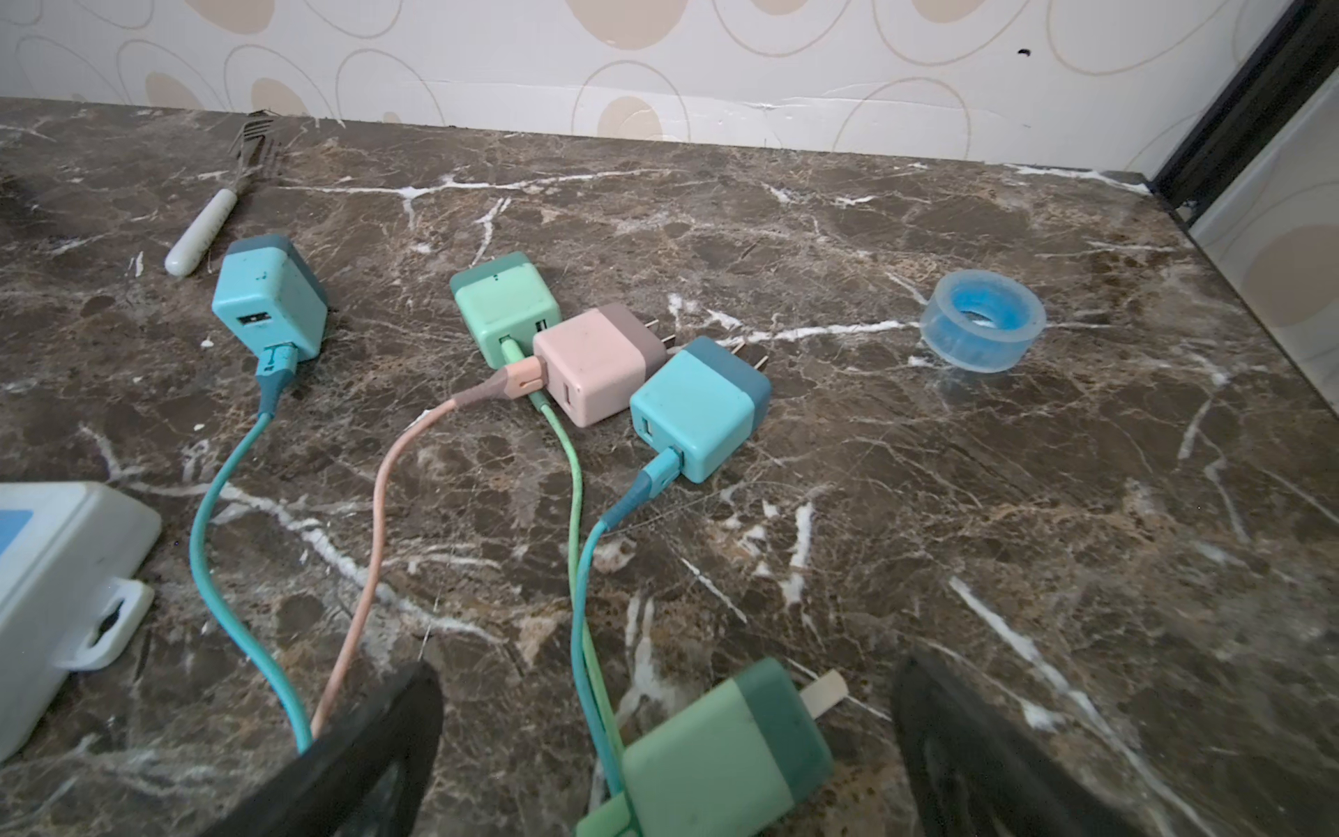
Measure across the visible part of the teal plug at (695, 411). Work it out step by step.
Actual size ~ 5.0 cm
Opposite edges: (656, 450), (745, 362)
Size in the image = sqrt((745 - 656)**2 + (450 - 362)**2) = 125 px
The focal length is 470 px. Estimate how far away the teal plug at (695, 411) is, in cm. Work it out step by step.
Depth = focal length * actual size / size in the image = 470 * 5.0 / 125 = 18.8 cm
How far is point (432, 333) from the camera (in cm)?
24.6
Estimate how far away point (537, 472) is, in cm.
19.7
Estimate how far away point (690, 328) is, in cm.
24.6
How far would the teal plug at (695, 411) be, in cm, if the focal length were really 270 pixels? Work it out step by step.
Depth = focal length * actual size / size in the image = 270 * 5.0 / 125 = 10.8 cm
